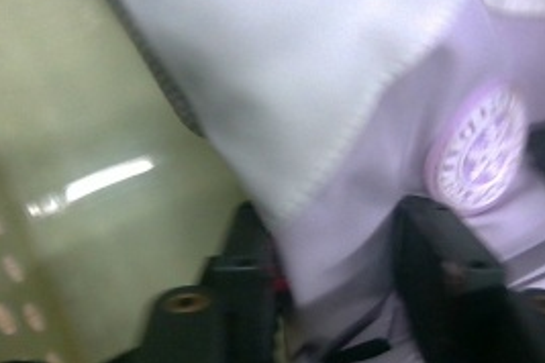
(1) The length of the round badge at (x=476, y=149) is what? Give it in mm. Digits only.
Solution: 27
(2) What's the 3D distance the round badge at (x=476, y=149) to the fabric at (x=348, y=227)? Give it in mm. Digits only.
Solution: 28
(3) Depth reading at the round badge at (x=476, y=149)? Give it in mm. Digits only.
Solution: 83
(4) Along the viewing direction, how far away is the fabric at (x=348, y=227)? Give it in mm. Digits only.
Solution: 85
